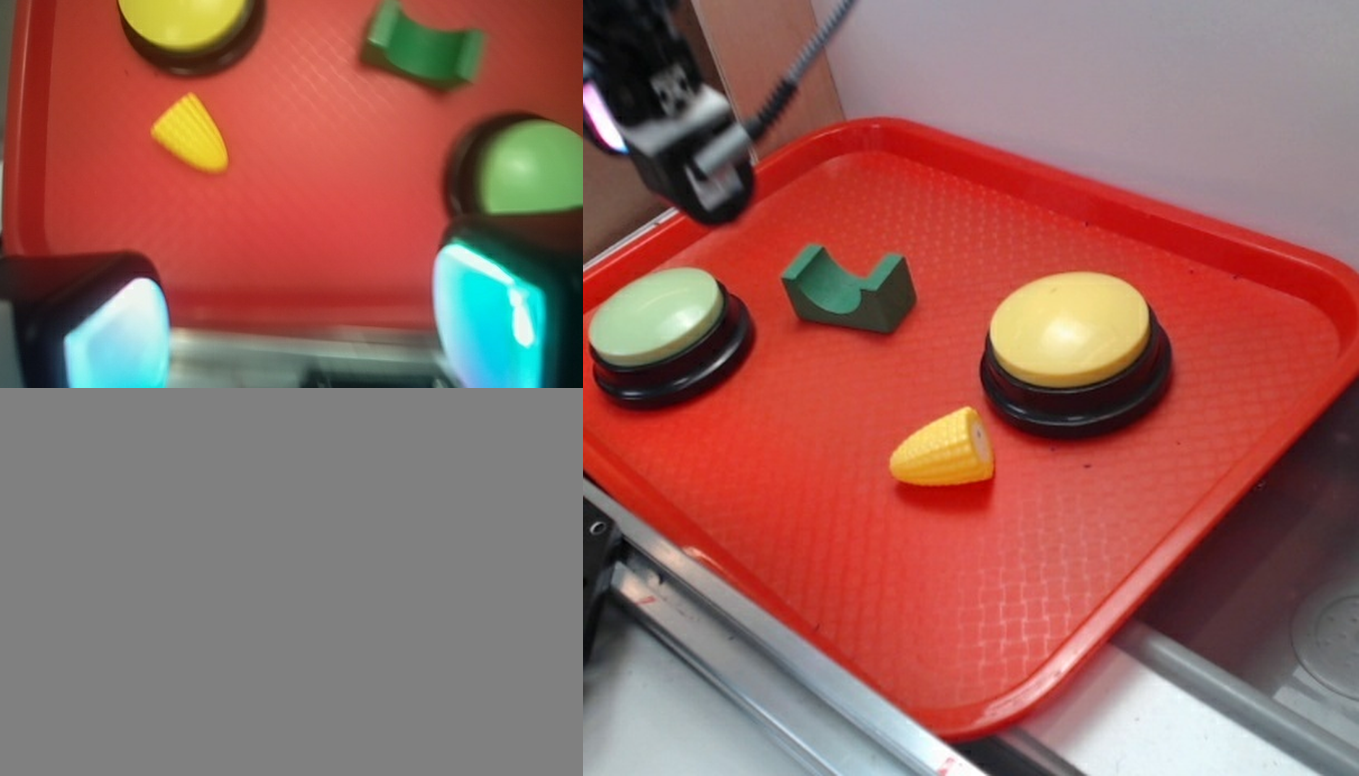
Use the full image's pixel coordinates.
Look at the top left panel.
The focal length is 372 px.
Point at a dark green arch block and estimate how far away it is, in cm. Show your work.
Position in the image: (425, 54)
Opposite edges: (369, 26), (477, 66)
Apparent size = √((477 − 369)² + (66 − 26)²) = 115 px
Actual size ≈ 6.1 cm
Distance = focal length × actual size ÷ apparent size = 372 × 6.1 ÷ 115 = 19.7 cm
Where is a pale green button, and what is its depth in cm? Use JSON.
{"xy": [541, 169], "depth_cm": 18.0}
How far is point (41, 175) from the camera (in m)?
0.21
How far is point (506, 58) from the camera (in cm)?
22.4
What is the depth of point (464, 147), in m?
0.21
